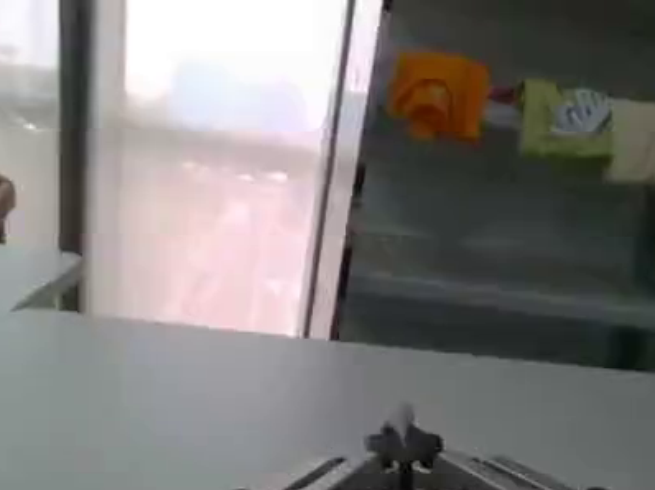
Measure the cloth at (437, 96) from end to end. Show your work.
Real size ≈ 17.0 cm
Edges: (391, 90), (482, 103)
Size in pixels = √((482 - 391)² + (103 - 90)²) = 92 px
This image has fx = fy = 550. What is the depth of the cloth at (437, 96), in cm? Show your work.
Distance = focal length · real size / size in pixels = 550 · 17.0 / 92 = 101.6 cm
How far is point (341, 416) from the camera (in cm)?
40.7
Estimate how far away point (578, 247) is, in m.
1.534
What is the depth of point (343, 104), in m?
1.378
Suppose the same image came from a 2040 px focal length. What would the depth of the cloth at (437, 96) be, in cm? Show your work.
Distance = focal length · real size / size in pixels = 2040 · 17.0 / 92 = 377.0 cm
